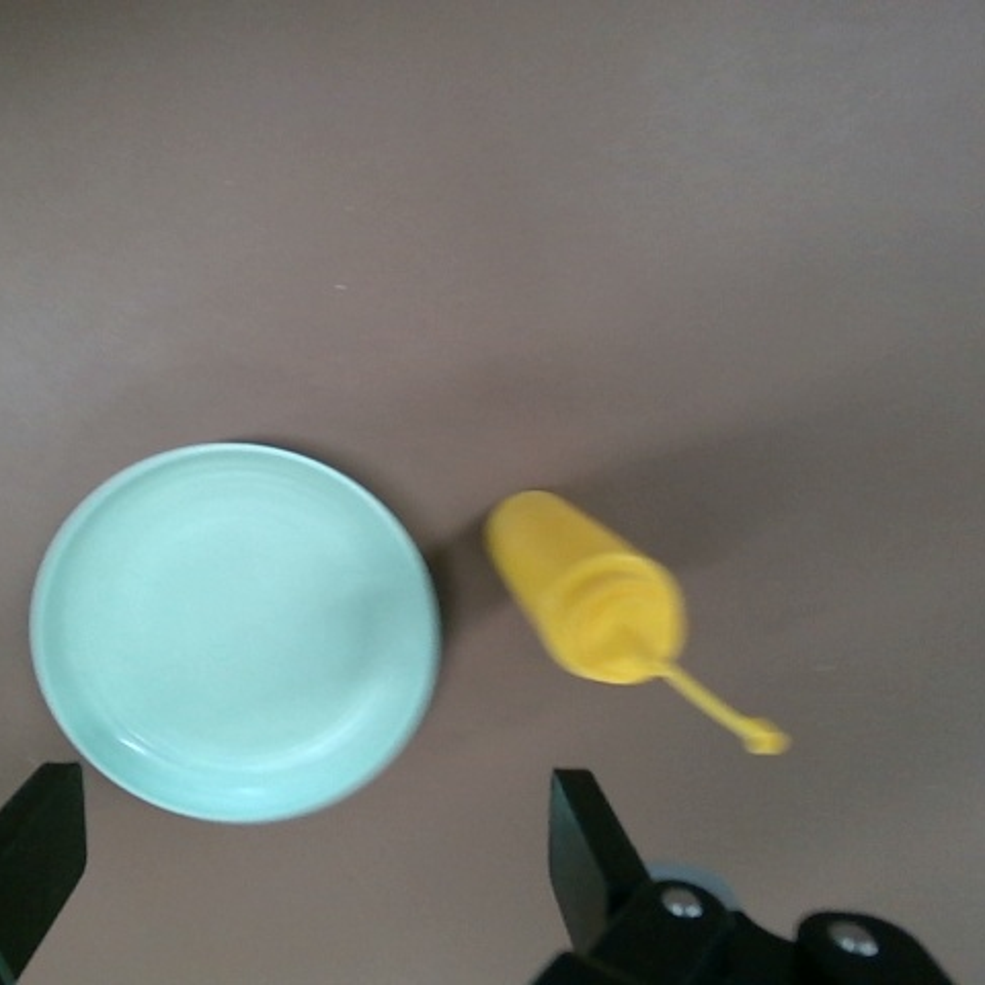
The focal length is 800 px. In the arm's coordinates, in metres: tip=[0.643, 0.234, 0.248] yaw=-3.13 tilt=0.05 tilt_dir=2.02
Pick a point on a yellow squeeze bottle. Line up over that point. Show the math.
Yellow squeeze bottle: pixel (592, 592)
Spot straight below the gripper: (343, 539)
Gap right in the image ≈ 0.086 m
Gap up in the image ≈ 0.010 m (measured parallel to the ground, though from here the point appears below the landing spot)
Image right, in the arm's axes = (cos(yaw), sin(yaw)) = (cos(-3.13), sin(-3.13)) = (-1.000, -0.012)
Image up, in the arm's axes = (-sin(yaw), cos(yaw)) = (0.012, -1.000)
Move = gap right * image right + gap up * image up = 0.086 * (-1.000, -0.012) + 0.010 * (0.012, -1.000) = (-0.086, -0.011) m
Goal = tip + move = (0.643, 0.234) + (-0.086, -0.011) = (0.557, 0.223) m
Distance to move = sqrt((-0.086)^2 + (-0.011)^2) = 0.087 m
Lined up to begin with (within 0.02 m)? 0.087 >= 0.02, so no
